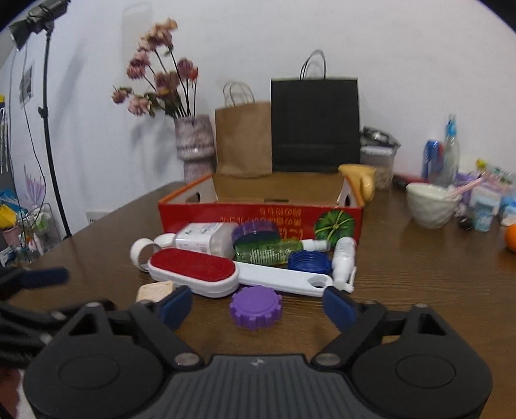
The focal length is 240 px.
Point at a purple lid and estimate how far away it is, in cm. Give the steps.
Location: (255, 307)
Edge pixels: (230, 311), (281, 304)
Apparent size = √((281 − 230)² + (311 − 304)²) = 51 px
Actual size ≈ 5.2 cm
Depth = focal length × actual size / apparent size = 240 × 5.2 / 51 = 24.5 cm
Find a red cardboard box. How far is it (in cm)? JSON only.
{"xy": [224, 205], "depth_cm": 35.6}
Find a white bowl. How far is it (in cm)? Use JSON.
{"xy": [432, 210], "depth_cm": 36.5}
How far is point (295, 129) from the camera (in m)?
0.63
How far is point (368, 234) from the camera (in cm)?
38.7
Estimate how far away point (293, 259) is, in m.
0.30
